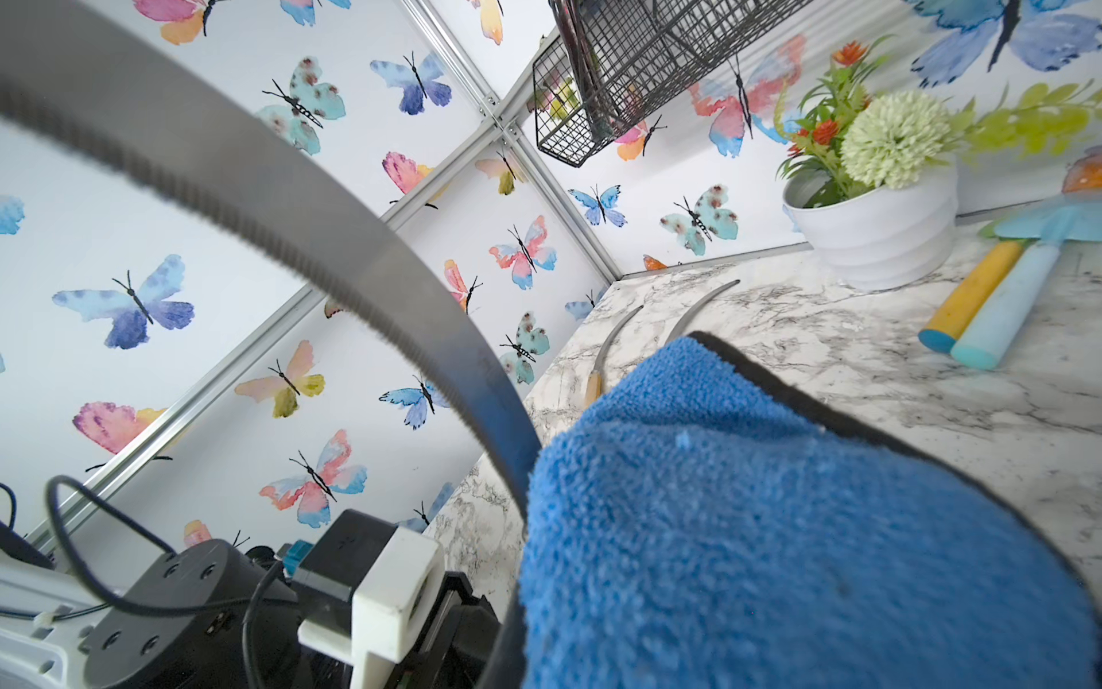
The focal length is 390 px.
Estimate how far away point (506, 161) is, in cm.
78.1
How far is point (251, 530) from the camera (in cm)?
60.5
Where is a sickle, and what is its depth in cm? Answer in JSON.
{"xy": [594, 379], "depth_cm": 60.2}
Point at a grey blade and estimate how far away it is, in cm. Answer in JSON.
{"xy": [694, 309], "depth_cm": 57.0}
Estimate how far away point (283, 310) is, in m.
0.577
